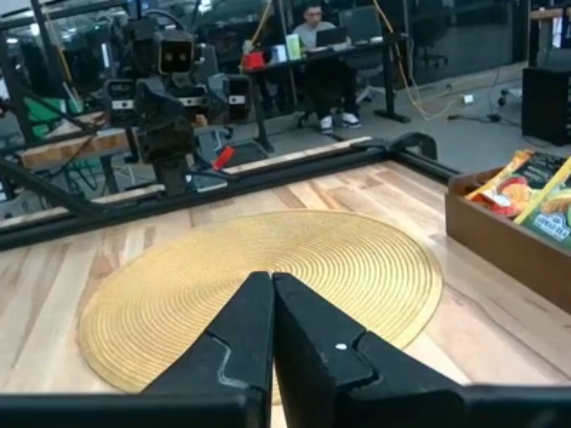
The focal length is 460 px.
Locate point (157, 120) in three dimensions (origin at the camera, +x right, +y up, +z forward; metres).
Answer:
(-0.160, 0.117, 0.565)

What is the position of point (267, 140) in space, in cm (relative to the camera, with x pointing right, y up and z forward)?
(-15.2, 58.8, 373.2)

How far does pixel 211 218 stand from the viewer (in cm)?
69.0

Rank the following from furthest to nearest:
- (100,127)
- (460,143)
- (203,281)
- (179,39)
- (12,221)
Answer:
(460,143) > (100,127) > (12,221) > (179,39) > (203,281)

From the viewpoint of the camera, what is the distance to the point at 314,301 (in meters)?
0.088

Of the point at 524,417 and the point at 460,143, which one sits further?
the point at 460,143

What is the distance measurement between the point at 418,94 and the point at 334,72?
1.192 metres

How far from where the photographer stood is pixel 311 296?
9.2 centimetres

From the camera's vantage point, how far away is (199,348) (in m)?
0.068

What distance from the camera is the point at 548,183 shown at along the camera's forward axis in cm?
42.1

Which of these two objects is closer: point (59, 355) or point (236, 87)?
point (59, 355)

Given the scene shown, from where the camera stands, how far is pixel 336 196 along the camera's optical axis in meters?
0.692

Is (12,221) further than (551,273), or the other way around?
(12,221)

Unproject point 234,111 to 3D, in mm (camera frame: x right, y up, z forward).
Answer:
(-67, 132, 598)

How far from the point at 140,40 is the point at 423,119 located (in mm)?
3899

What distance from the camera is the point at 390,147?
807mm

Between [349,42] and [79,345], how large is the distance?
3.664m

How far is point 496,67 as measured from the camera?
182.01 inches

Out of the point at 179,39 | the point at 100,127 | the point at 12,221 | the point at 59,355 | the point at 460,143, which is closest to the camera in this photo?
the point at 59,355

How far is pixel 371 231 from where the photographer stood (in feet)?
1.841

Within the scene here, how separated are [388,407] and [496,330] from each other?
1.193 ft

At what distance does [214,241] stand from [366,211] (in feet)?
0.663

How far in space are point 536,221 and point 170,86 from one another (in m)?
0.426
